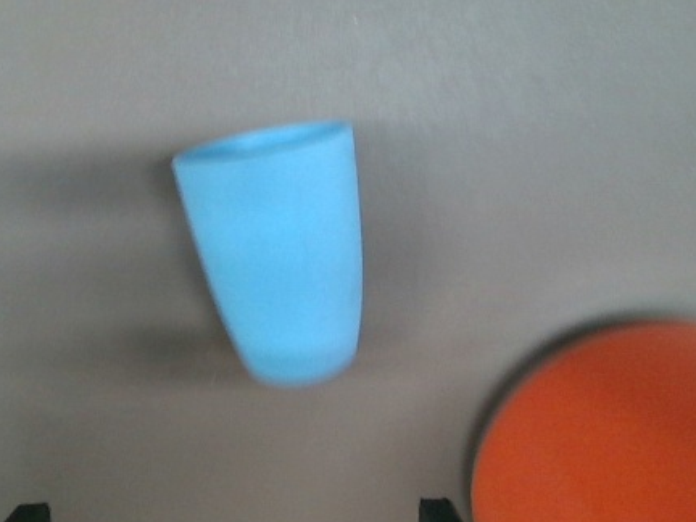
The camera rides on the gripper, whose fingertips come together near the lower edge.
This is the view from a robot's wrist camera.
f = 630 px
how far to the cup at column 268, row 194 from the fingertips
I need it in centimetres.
12.4
